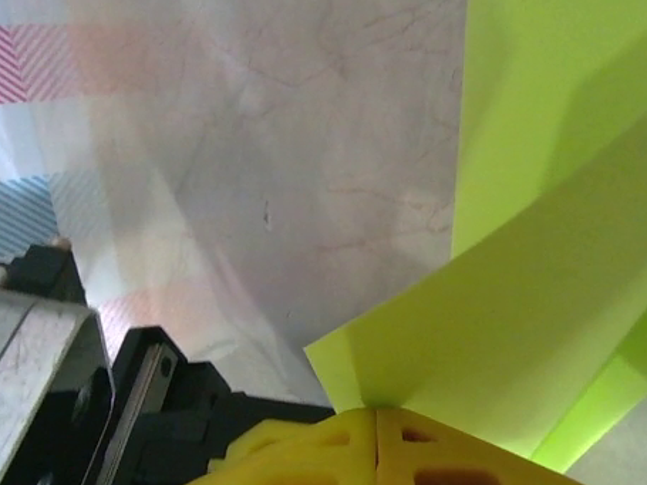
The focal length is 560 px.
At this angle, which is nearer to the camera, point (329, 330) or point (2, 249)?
point (329, 330)

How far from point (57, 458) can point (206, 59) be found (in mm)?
147

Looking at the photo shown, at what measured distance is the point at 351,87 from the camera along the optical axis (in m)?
0.143

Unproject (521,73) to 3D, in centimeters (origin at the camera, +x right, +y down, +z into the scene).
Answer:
(3.6, -3.0, 9.7)

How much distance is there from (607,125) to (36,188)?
71.0cm

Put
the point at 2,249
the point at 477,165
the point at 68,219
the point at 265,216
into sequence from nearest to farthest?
1. the point at 477,165
2. the point at 265,216
3. the point at 68,219
4. the point at 2,249

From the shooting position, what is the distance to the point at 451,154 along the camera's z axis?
120 mm

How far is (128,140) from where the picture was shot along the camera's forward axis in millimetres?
323

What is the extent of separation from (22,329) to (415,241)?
0.278ft

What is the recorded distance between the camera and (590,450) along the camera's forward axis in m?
0.107

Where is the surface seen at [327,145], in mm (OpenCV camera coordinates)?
(1, -27, 158)

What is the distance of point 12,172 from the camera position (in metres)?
0.672

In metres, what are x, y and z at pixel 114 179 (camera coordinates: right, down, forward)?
(-0.134, -0.041, 0.371)

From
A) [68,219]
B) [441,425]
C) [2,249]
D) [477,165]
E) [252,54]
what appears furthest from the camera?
[2,249]

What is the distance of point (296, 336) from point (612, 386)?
0.418 ft

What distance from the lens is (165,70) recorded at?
0.250 m

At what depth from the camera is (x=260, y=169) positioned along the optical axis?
197mm

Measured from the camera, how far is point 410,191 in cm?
13.4

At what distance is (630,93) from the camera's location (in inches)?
3.10

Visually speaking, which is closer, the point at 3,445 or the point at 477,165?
the point at 3,445

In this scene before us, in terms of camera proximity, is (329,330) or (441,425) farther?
(329,330)

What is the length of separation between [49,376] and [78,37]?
0.322 m

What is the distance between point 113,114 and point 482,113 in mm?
280
